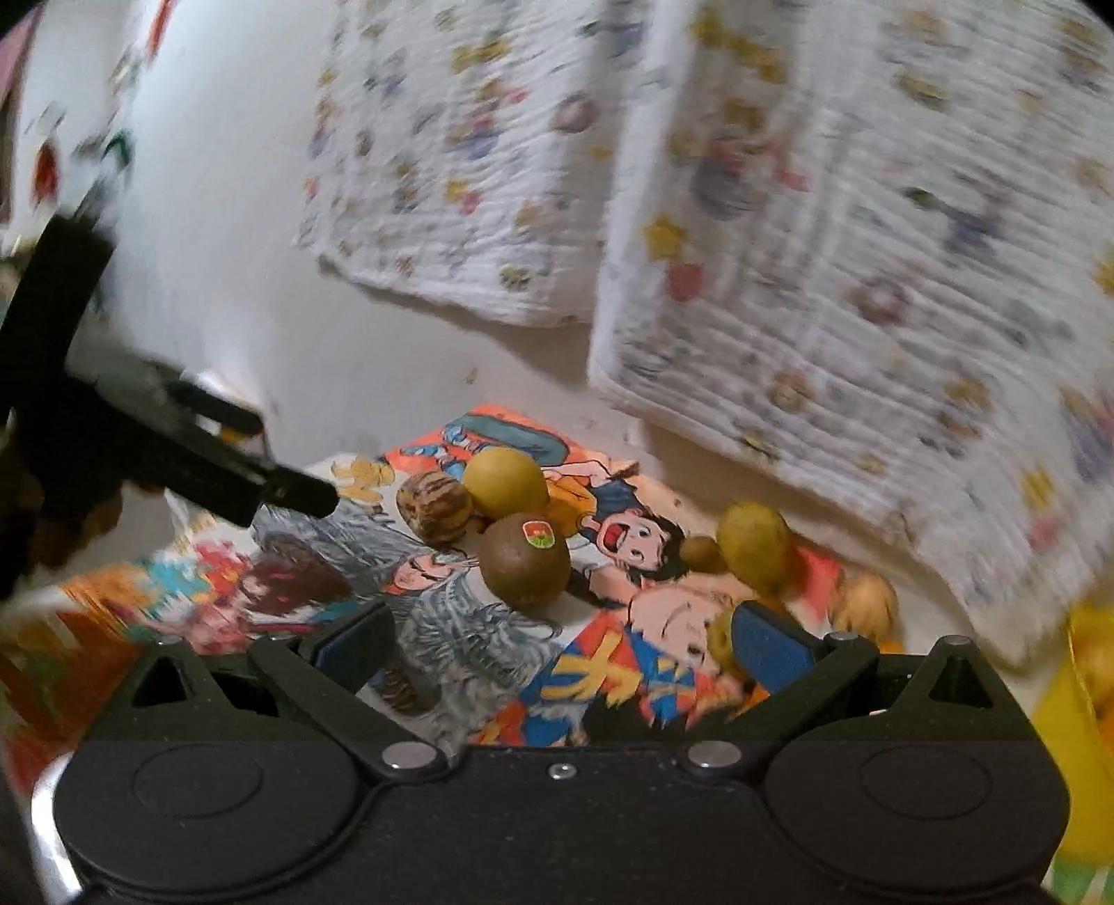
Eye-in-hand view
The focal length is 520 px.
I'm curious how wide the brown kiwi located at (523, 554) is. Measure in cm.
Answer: 5.5 centimetres.
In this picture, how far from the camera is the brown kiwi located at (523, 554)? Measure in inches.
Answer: 12.0 inches.
